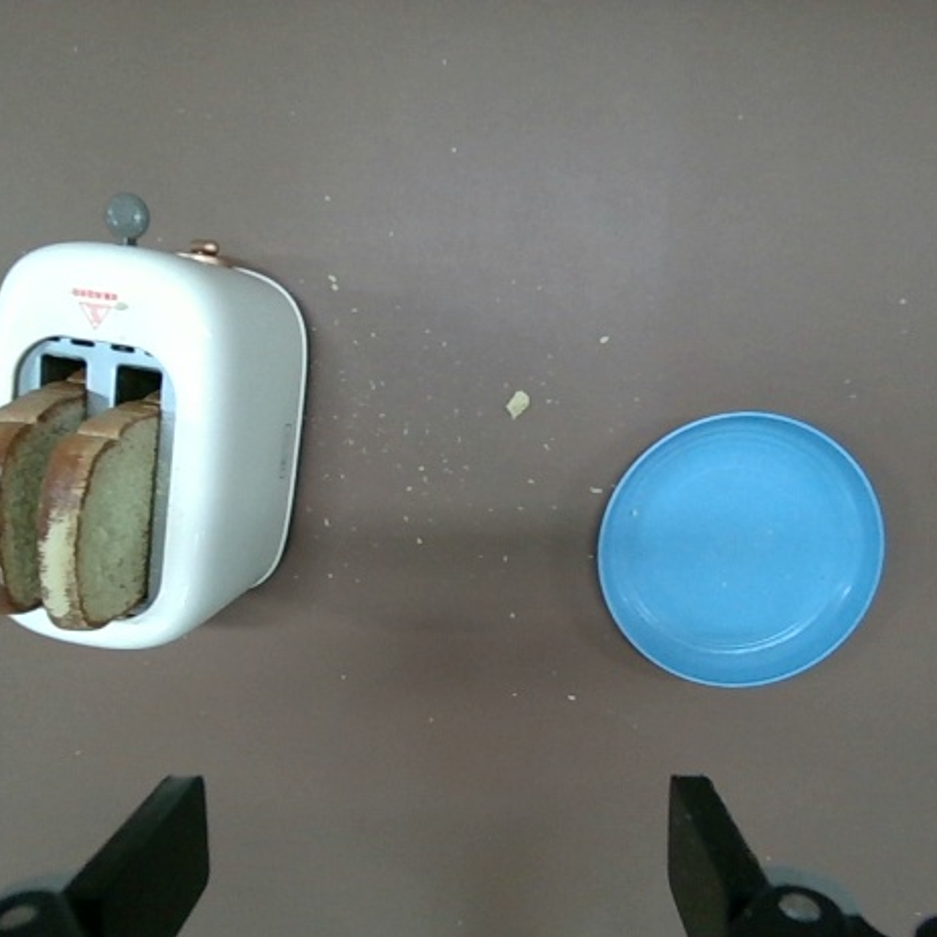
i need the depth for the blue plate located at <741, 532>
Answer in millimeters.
566

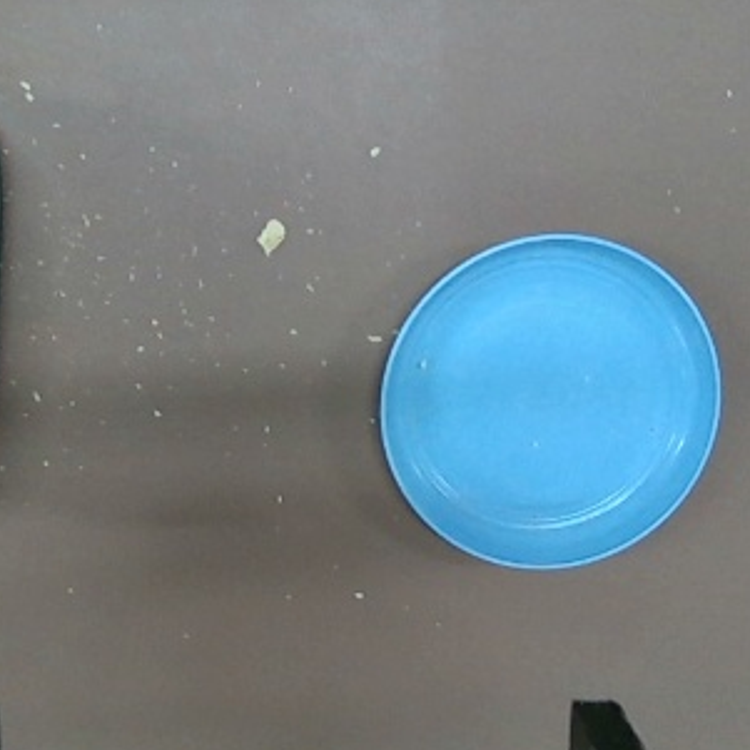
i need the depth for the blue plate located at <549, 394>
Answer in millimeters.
574

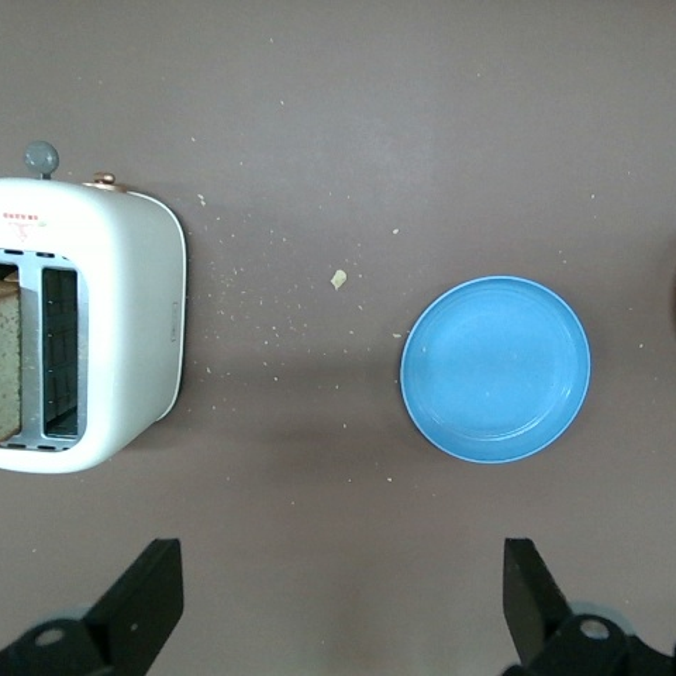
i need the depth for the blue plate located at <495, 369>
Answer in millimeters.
581

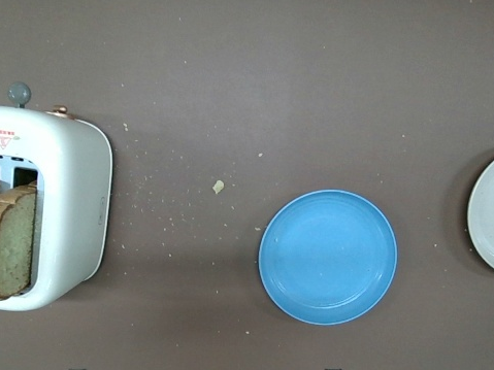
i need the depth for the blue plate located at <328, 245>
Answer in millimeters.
587

